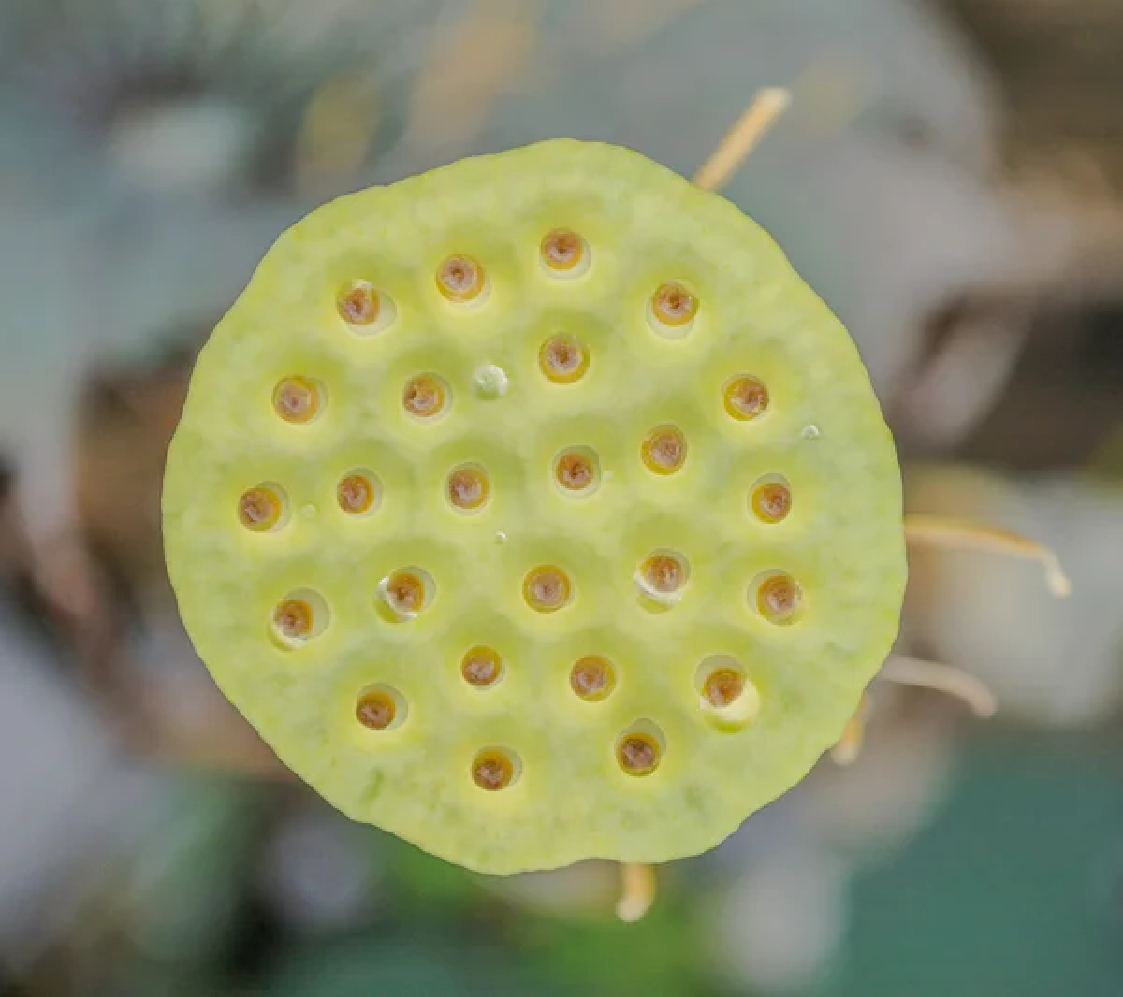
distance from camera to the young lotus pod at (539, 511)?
Roughly 20.8 cm from the viewpoint.

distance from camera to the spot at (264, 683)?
Roughly 21.0 cm from the viewpoint.

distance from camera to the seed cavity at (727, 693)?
Roughly 21.2 cm from the viewpoint.

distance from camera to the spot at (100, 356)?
Roughly 26.4 cm from the viewpoint.

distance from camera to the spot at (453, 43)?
Roughly 27.6 cm from the viewpoint.

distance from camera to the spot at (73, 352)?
Roughly 26.4 cm from the viewpoint.

